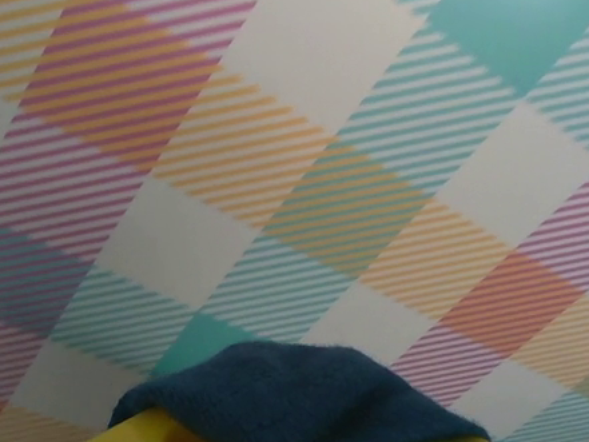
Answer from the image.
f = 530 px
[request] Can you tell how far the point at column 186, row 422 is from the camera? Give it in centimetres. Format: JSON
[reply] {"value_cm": 7.0}
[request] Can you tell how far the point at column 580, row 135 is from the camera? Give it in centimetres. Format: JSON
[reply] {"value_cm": 35.6}
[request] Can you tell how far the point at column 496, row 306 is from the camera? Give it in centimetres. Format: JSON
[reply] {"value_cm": 43.8}
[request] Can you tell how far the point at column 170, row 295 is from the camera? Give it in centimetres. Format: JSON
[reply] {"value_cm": 39.6}
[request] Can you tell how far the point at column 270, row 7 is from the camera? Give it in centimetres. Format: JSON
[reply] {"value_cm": 28.8}
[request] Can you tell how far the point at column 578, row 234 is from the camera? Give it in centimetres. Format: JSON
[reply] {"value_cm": 40.4}
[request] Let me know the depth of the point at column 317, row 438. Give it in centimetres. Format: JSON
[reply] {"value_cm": 6.8}
